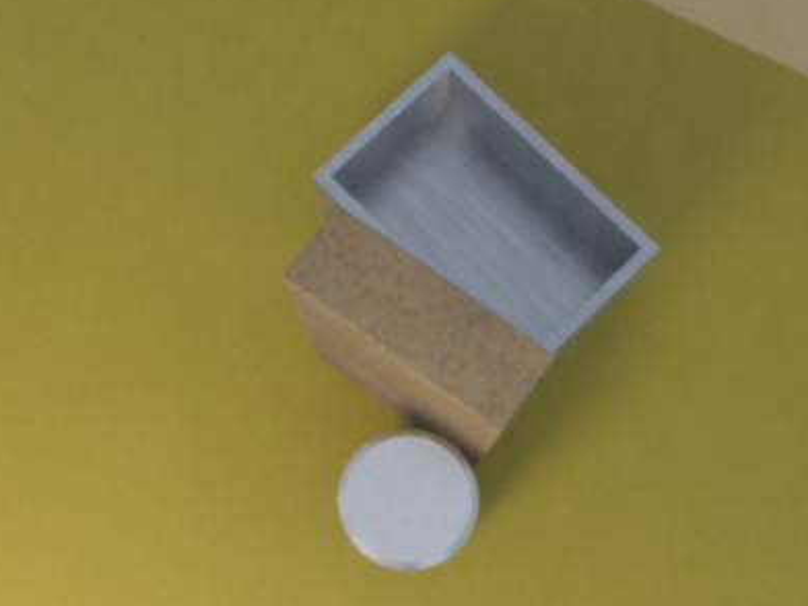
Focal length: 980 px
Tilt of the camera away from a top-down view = 15 degrees
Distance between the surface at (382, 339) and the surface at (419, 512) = 112 mm
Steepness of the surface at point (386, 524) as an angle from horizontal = 0 degrees
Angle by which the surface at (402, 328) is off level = 0 degrees
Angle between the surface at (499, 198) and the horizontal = 0 degrees
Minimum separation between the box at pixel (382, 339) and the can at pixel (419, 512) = 7 mm
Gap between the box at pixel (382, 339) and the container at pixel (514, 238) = 7 mm
